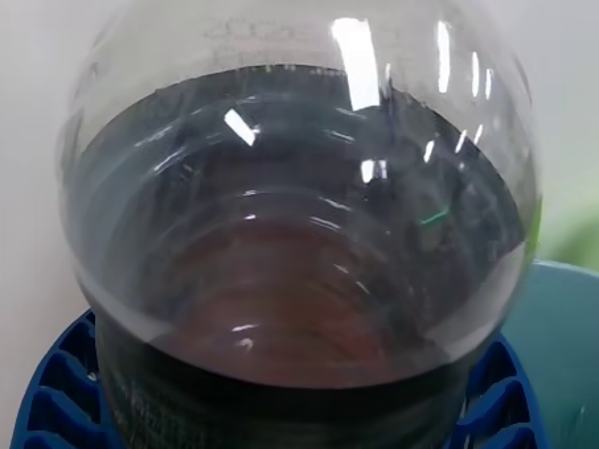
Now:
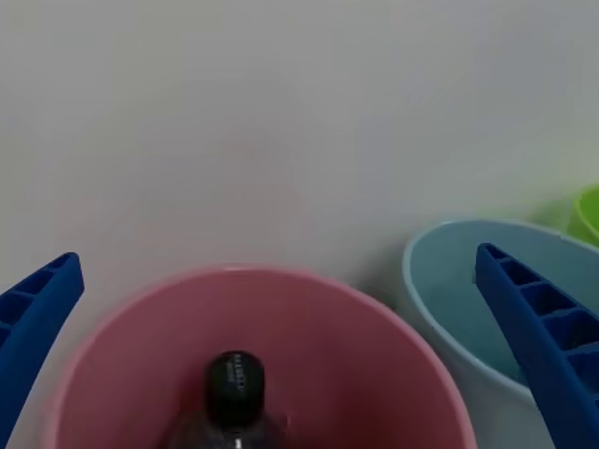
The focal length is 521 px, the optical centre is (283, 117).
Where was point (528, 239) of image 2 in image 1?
[565, 281]
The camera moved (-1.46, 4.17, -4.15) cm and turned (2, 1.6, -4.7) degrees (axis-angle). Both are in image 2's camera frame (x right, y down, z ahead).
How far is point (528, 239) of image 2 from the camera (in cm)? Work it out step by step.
In image 1: (565, 281)
Lens distortion: small
Without the rotation = (565, 281) rotated by (-2, -1.6, 4.7) degrees = (535, 321)
Parallax in y = 321 - 239 = 82 px
Pixels from centre = 321 - 117 = 204 px
Depth = (focal length * move down - pixels from centre * move ahead) / parallax = (521 * 4.17 - 204 * (-4.15)) / 82 = (2172.57 - (-846.6)) / 82 = 3019.17 / 82 = 36.8 cm
